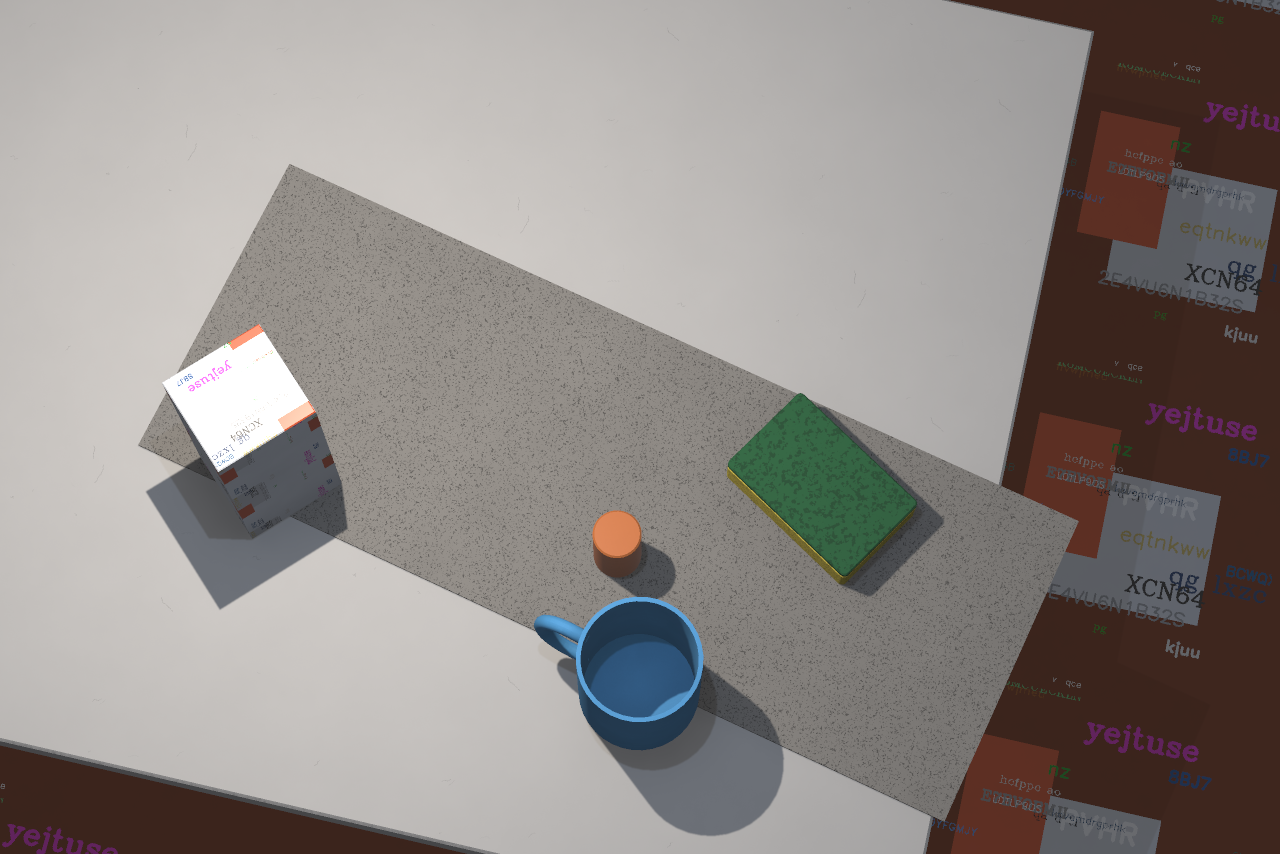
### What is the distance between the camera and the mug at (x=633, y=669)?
2.1 metres

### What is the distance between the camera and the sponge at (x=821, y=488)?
2.1 metres

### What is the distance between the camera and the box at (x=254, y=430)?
1.9 metres

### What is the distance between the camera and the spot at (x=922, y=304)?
2.1 metres

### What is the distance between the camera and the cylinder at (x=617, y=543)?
2.0 metres

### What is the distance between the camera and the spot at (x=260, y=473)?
2.0 metres

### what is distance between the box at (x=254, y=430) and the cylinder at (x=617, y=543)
0.3 metres

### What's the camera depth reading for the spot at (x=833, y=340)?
2.1 metres

